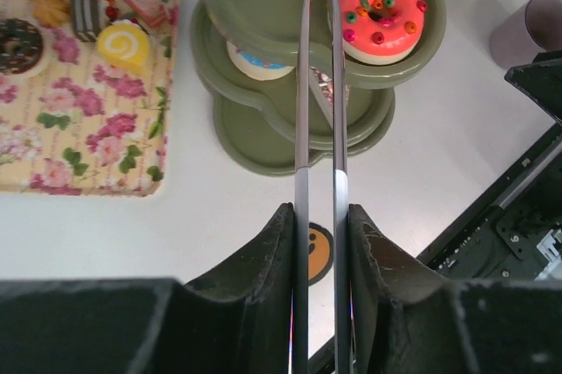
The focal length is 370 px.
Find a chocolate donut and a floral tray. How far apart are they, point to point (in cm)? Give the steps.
Chocolate donut: pixel (11, 40), depth ~ 42.5 cm
Floral tray: pixel (68, 127), depth ~ 44.7 cm
Gap across the image ~ 10.9 cm
Depth gap = 44.7 - 42.5 = 2.2 cm
Distance = sqrt(gap across the image**2 + depth gap**2) = sqrt(10.9**2 + 2.2**2) = 11.1 cm
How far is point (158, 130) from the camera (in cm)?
47.0
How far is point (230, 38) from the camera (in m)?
0.26
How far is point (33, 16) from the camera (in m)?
0.45
